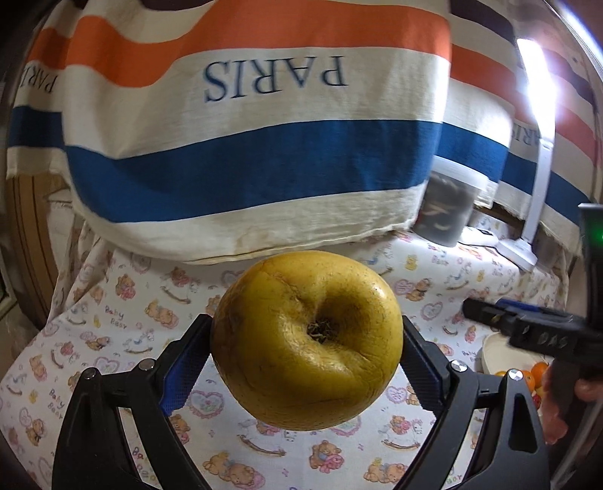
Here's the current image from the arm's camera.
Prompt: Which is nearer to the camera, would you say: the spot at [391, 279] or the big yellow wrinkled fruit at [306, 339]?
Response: big yellow wrinkled fruit at [306, 339]

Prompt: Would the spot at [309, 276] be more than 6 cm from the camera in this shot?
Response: Yes.

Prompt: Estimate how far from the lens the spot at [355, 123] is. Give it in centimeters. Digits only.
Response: 17.0

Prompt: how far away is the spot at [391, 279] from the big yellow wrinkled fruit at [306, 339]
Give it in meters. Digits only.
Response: 0.209

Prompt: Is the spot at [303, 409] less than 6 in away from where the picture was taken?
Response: Yes.

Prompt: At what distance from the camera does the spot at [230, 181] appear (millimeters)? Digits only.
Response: 176

